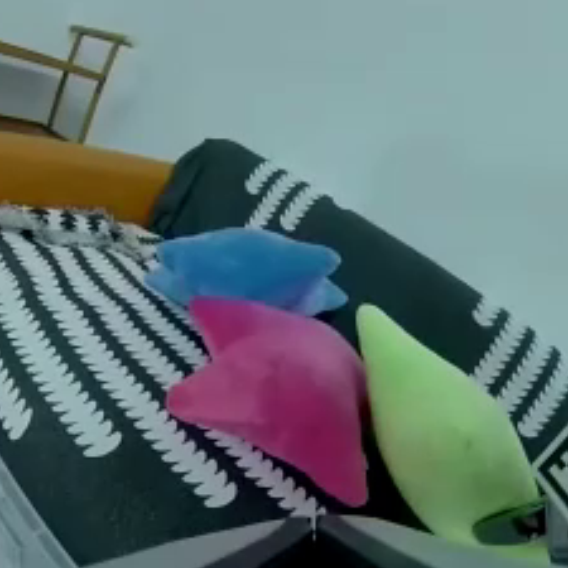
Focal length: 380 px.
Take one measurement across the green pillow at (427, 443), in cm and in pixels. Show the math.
Physical size: about 14.5 cm
Endpoints: (386, 464), (502, 406)
Apparent size = sqrt((502 - 386)^2 + (464 - 406)^2) = 130 px
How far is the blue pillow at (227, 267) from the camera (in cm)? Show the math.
Physical size: about 26.1 cm
Endpoints: (155, 263), (334, 275)
Apparent size = sqrt((334 - 155)^2 + (275 - 263)^2) = 179 px
Depth = focal length * physical size / apparent size = 380 * 26.1 / 179 = 55.4 cm
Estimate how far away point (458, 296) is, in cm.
76.6
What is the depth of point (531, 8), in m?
0.65
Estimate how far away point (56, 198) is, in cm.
65.0
